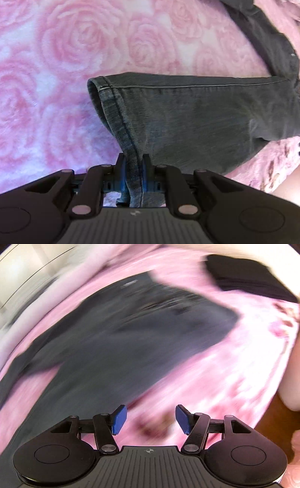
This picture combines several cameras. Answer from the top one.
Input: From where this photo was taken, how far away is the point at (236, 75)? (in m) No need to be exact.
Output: Looks like 0.41 m.
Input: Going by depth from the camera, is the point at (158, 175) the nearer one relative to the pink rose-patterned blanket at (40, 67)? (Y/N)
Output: Y
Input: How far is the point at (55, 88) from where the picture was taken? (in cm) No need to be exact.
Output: Somewhere near 22 cm.
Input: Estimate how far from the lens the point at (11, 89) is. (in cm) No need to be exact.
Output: I'd say 19 cm.
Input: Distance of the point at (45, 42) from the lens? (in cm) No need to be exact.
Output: Maybe 21 cm.
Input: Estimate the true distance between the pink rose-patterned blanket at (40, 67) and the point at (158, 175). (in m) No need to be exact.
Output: Just about 0.22 m.
